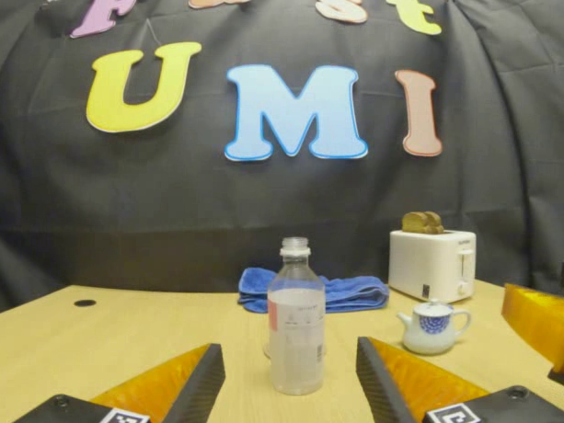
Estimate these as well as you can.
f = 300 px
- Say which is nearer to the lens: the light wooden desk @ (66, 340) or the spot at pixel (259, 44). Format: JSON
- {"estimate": "light wooden desk @ (66, 340)"}
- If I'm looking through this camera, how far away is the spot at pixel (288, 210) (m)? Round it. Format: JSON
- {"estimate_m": 0.73}
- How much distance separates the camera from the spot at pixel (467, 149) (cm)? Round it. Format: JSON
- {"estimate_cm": 79}
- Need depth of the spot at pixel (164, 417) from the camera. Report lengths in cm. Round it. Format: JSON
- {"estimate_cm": 7}
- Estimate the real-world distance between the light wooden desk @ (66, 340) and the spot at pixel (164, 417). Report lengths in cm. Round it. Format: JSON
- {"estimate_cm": 49}
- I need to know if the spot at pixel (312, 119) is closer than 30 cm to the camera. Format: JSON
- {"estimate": false}
